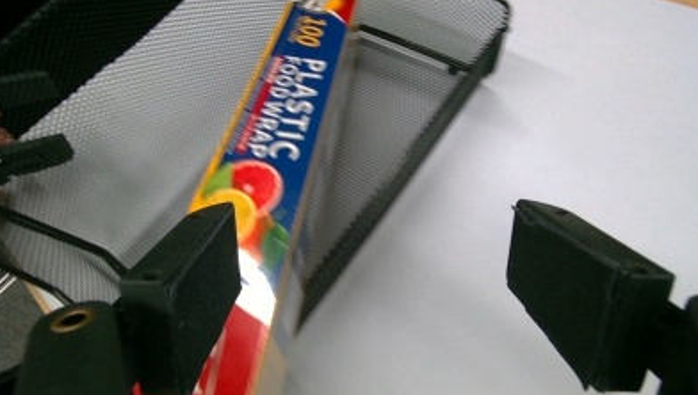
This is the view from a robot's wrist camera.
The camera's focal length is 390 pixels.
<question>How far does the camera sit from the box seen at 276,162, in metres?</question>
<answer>0.189 metres, roughly.</answer>
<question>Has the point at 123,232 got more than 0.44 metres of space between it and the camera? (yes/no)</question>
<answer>no</answer>
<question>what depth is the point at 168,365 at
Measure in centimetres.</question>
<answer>Close to 6.6 centimetres.</answer>
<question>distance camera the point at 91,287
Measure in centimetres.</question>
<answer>That's 28.2 centimetres.</answer>
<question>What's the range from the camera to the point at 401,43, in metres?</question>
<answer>About 0.339 metres.</answer>
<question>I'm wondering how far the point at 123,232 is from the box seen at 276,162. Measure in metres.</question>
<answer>I'd say 0.205 metres.</answer>
